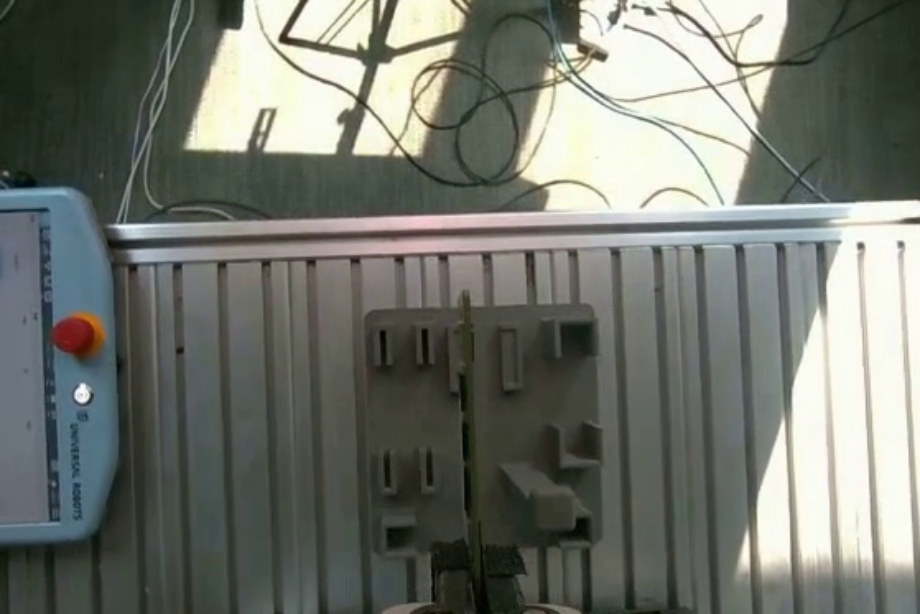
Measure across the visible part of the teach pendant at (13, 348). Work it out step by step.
Actual size ≈ 29.6 cm
Opposite edges: (13, 188), (13, 544)
Size in the image = 544 - 188 = 356 px
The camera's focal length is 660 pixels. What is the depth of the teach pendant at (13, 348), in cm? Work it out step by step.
Depth = focal length · actual size / size in the image = 660 · 29.6 / 356 = 54.9 cm
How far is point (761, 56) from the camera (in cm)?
149.3
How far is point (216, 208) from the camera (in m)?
1.420
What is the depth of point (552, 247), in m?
0.600
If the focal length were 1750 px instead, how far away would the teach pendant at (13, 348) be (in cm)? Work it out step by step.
Depth = focal length · actual size / size in the image = 1750 · 29.6 / 356 = 145.5 cm
